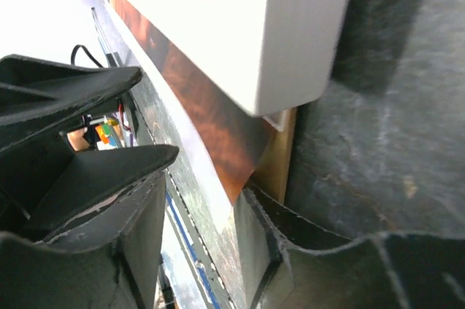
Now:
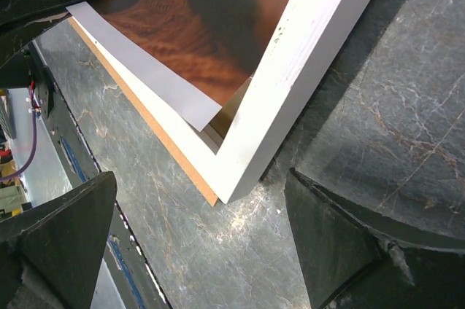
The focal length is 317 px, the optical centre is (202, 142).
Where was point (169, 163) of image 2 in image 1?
hidden
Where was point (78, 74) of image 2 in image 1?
[143, 85]
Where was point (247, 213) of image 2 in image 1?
hidden
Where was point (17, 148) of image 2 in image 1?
hidden
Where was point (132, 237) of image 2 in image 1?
[212, 264]
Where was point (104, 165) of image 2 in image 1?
[177, 180]
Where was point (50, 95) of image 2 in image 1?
[133, 115]
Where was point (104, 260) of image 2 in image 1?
[198, 288]
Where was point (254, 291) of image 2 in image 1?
out of view
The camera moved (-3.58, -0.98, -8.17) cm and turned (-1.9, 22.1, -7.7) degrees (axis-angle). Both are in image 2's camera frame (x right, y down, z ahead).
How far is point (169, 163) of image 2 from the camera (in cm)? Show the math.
Match in image 1: hidden, so can't triangulate
Depth by eye ≈ 26.3 cm
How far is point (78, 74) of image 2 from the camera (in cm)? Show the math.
Match in image 1: (143, 85)
Lens distortion: small
Corrected for the turn = (143, 85) rotated by (1.9, -22.1, 7.7) degrees = (10, 46)
Disparity in x = 10 - 78 = -68 px
Pixels from centre = 10 - 202 = -192 px
Depth = (focal length · move right - pixels from centre · move ahead) / disparity = (317 · (-3.58) - (-192) · (-8.17)) / (-68) = (-1134.86 - 1568.64) / (-68) = -2703.5 / (-68) = 39.8 cm
